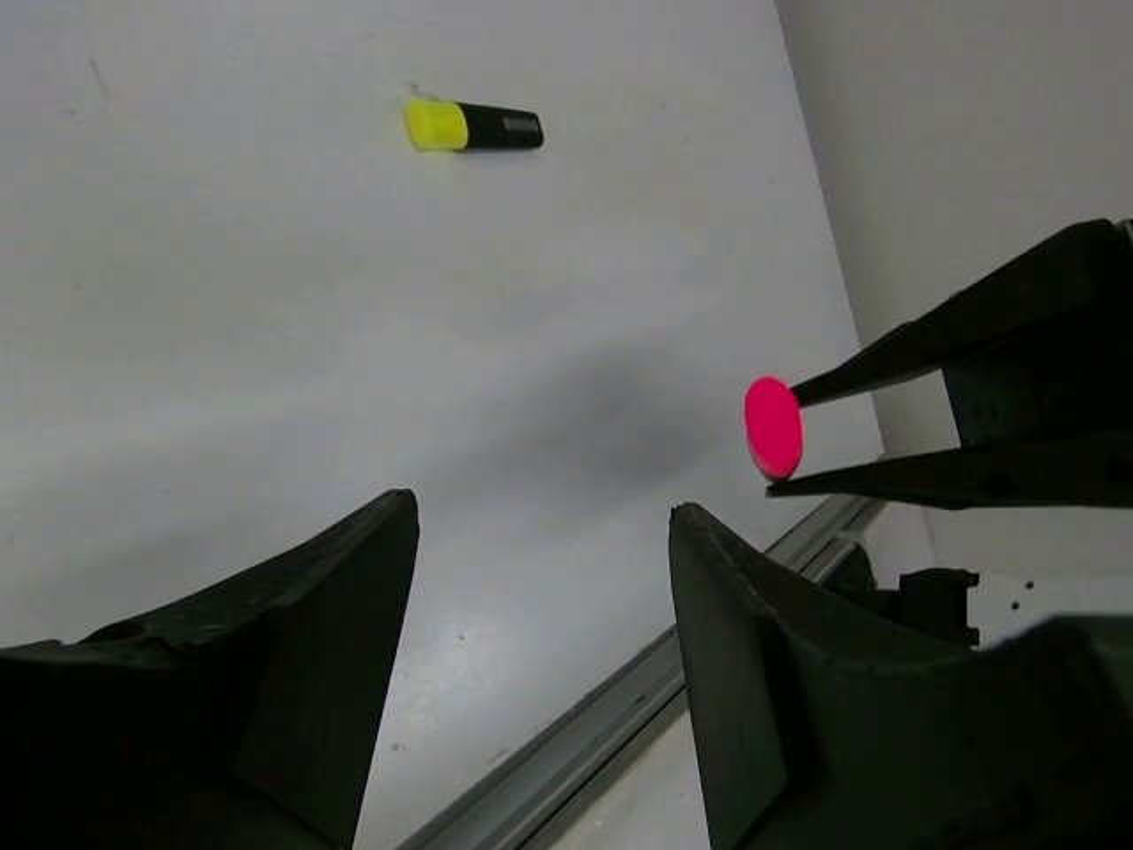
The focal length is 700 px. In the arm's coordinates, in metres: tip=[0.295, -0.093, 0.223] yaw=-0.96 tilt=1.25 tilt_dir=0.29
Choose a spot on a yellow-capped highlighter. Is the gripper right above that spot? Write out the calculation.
Yellow-capped highlighter: at (471, 126)
Going straight down, the gripper lands at: (212, 551)
Gap right in the picture ~ 0.109 m
Gap up in the picture ~ 0.258 m
Picture right, in the arm's axes = (cos(yaw), sin(yaw)) = (cos(-0.96), sin(-0.96)) = (0.574, -0.819)
Picture up, in the arm's axes = (-sin(yaw), cos(yaw)) = (0.819, 0.574)
Move = gap right * picture right + gap up * picture up = 0.109 * (0.574, -0.819) + 0.258 * (0.819, 0.574) = (0.274, 0.059) m
Target = tip + move = (0.295, -0.093) + (0.274, 0.059) = (0.569, -0.034) m
Length of the move = sqrt(0.274**2 + 0.059**2) = 0.280 m
Lined up (within 0.02 m)? 0.280 >= 0.02, so no
